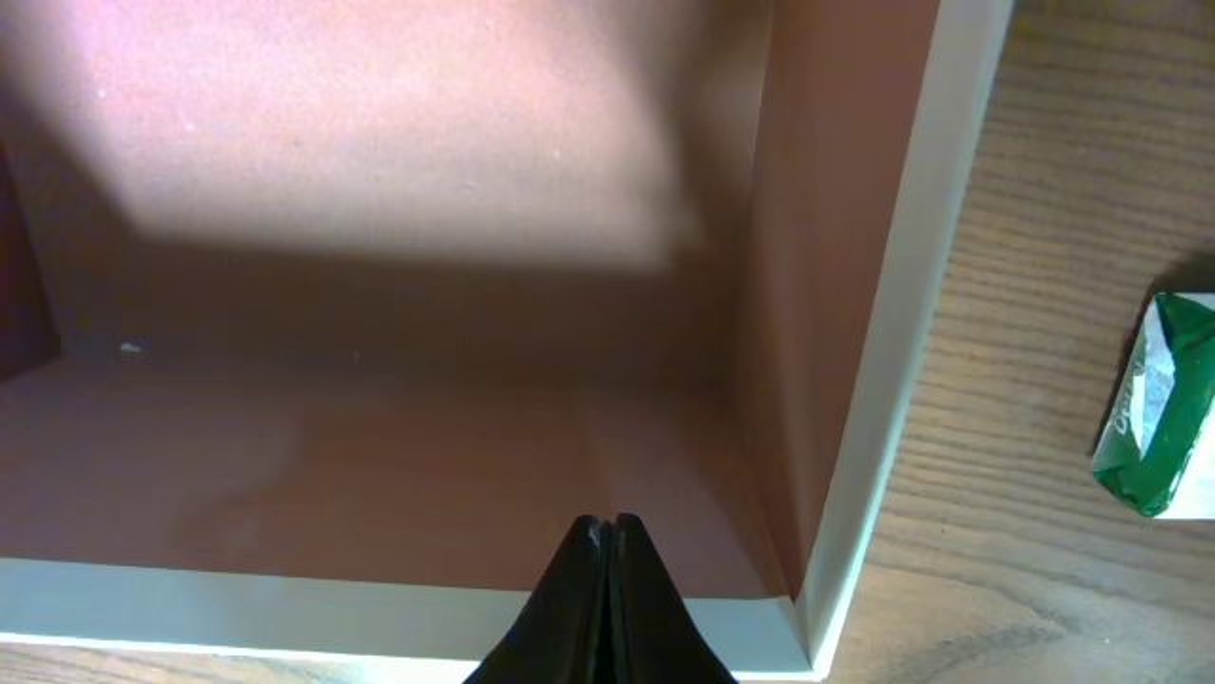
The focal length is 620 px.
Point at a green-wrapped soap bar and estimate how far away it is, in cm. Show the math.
Position in the image: (1153, 462)
Edge pixels: (1154, 297), (1154, 515)
Size in pixels = 515 − 297 = 218 px
Real size ≈ 5.7 cm
Depth = focal length × real size ÷ size in pixels = 620 × 5.7 ÷ 218 = 16.2 cm
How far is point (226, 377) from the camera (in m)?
0.165
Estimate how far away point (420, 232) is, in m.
0.159
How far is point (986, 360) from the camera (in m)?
0.171
